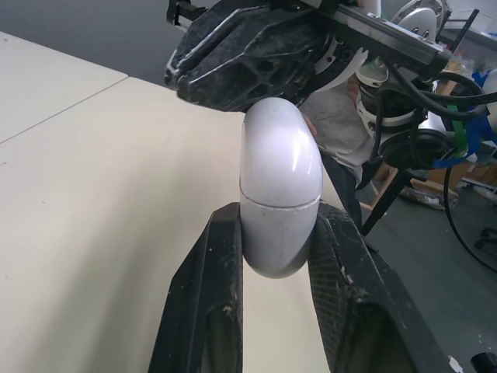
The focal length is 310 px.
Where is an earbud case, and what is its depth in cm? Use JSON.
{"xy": [279, 202], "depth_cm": 7.2}
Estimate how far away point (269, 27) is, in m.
0.092
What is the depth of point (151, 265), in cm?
22.6
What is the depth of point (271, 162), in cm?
7.2
